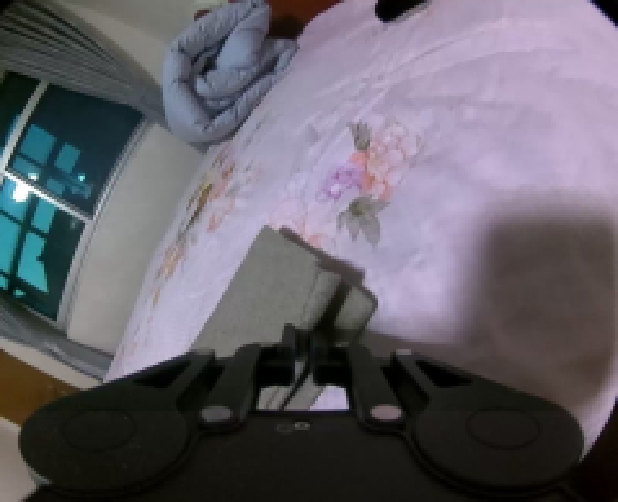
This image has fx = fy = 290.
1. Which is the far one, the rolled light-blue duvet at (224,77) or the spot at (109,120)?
The spot at (109,120) is the farther one.
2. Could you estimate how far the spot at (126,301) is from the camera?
About 165.4 cm from the camera.
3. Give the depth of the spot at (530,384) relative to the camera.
Maybe 7.6 cm.
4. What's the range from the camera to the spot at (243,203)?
The camera is 41.2 cm from the spot at (243,203).
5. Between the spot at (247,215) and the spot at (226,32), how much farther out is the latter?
It's 27.0 cm deeper.
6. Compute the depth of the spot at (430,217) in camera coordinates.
Maybe 14.6 cm.
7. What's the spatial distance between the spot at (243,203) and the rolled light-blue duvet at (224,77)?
Around 57.4 cm, point to point.
